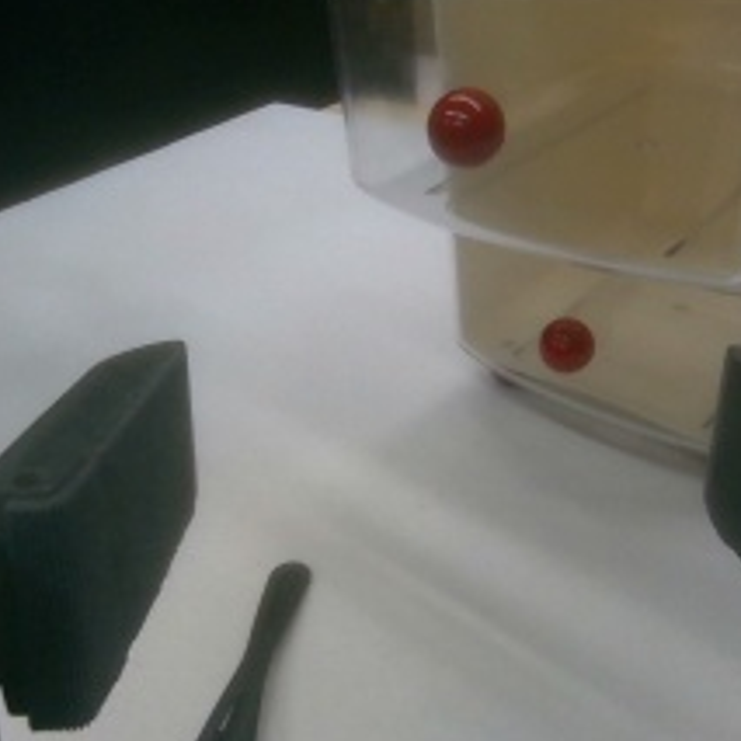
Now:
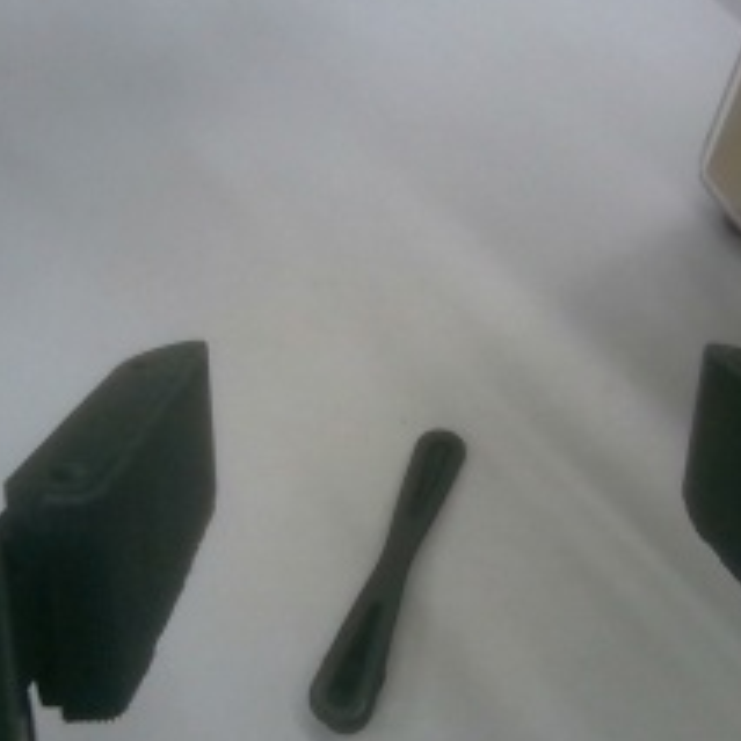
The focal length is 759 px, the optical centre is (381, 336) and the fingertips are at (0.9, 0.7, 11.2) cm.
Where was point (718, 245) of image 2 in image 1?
[494, 395]
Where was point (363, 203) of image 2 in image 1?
[216, 417]
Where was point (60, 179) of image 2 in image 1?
out of view
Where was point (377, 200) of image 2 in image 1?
[227, 412]
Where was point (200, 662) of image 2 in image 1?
out of view
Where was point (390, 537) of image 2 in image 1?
[250, 647]
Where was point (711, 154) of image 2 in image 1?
[461, 326]
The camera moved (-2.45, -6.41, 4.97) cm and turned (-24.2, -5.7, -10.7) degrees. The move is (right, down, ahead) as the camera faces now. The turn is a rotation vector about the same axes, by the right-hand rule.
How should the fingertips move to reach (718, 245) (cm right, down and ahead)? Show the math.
Same point in image 1: (494, 395)
Lens distortion: small
Corrected for the turn = (494, 395) rotated by (24.2, 5.7, 10.7) degrees = (599, 93)
Parallax in y = 93 − 245 = -152 px
Pixels from centre = 93 − 336 = -243 px
Depth = (focal length × move down − pixels from centre × move ahead) ÷ parallax = (759 × (-6.41) − (-243) × 4.97) ÷ (-152) = (-4865.19 − (-1207.71)) ÷ (-152) = -3657.48 ÷ (-152) = 24.1 cm
Right of the camera = (x − centre x) × depth ÷ focal length = (718 − 381) × 24.1 ÷ 759 = 10.7 cm
Down from the camera = (y − centre y) × depth ÷ focal length = (245 − 336) × 24.1 ÷ 759 = -2.9 cm
From the fingertips = (right, down, depth) − fingertips = (10.7, -2.9, 24.1) − (0.9, 0.7, 11.2) = (9.8, -3.6, 12.9) cm
Is that point where the fingertips would close? no
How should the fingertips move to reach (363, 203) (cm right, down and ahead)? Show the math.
Same point in image 1: (216, 417)
Lens distortion: small
Corrected for the turn = (216, 417) rotated by (24.2, 5.7, 10.7) degrees = (306, 64)
Parallax in y = 64 − 203 = -139 px
Pixels from centre = 64 − 336 = -272 px
Depth = (focal length × move down − pixels from centre × move ahead) ÷ parallax = (759 × (-6.41) − (-272) × 4.97) ÷ (-139) = (-4865.19 − (-1351.84)) ÷ (-139) = -3513.35 ÷ (-139) = 25.3 cm
Right of the camera = (x − centre x) × depth ÷ focal length = (363 − 381) × 25.3 ÷ 759 = -0.6 cm
Down from the camera = (y − centre y) × depth ÷ focal length = (203 − 336) × 25.3 ÷ 759 = -4.4 cm
From the fingertips = (right, down, depth) − fingertips = (-0.6, -4.4, 25.3) − (0.9, 0.7, 11.2) = (-1.5, -5.1, 14.1) cm
Is that point where the fingertips would close? no
